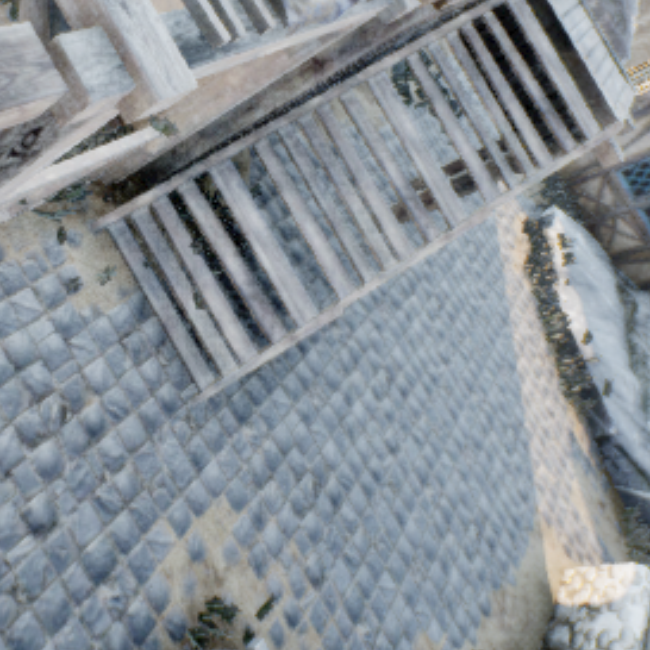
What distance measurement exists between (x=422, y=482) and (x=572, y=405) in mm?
4939

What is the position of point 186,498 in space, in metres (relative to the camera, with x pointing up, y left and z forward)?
(-1.32, 1.13, 6.18)

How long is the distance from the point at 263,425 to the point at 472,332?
4909 mm

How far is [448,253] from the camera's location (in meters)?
11.5

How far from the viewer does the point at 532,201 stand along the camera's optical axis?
15283 millimetres

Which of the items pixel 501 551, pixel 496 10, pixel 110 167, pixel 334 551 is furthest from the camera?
pixel 501 551

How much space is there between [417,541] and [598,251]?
9.62 metres

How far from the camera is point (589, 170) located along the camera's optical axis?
16.2 metres

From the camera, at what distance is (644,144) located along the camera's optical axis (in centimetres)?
1565

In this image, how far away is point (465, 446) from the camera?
10039mm

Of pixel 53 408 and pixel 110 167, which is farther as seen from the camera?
pixel 110 167

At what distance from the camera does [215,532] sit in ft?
20.8

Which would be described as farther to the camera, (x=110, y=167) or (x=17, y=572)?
(x=110, y=167)

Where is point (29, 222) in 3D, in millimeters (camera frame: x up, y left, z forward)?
(792, 2310, 5600)

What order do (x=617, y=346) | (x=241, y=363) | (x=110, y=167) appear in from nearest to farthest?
1. (x=110, y=167)
2. (x=241, y=363)
3. (x=617, y=346)

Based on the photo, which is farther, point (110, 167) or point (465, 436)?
point (465, 436)

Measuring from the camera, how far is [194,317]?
21.4 ft

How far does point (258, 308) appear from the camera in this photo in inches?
266

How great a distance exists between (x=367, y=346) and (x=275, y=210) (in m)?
1.88

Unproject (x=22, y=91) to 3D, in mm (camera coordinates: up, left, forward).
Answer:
(692, 899, 2074)

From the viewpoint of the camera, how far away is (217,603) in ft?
19.6

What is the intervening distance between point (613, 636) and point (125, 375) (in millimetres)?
6389

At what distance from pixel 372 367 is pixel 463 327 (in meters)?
2.57
